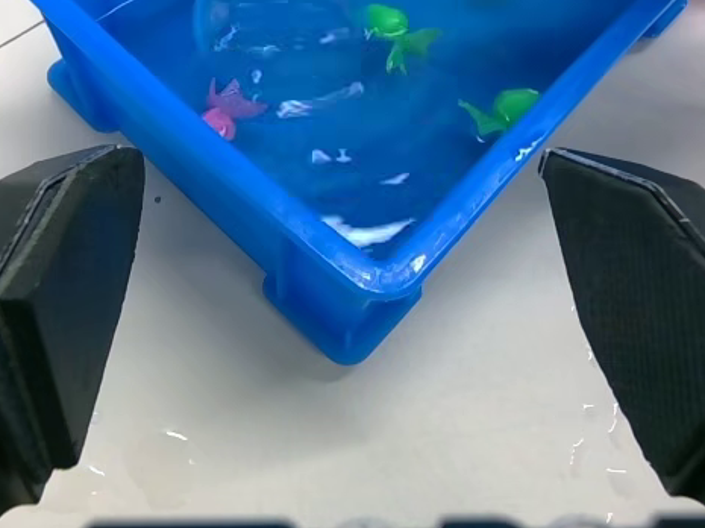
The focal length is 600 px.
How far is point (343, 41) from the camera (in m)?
0.260
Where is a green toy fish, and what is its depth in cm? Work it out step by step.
Position in the image: (388, 23)
Endpoints: (367, 28), (423, 56)
Apparent size = sqrt((423 - 367)^2 + (56 - 28)^2) = 63 px
Physical size ≈ 2.8 cm
Depth = focal length * physical size / apparent size = 600 * 2.8 / 63 = 26.7 cm
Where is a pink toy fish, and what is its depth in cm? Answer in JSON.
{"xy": [226, 106], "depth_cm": 24.1}
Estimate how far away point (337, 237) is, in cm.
15.6
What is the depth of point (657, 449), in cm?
7.3
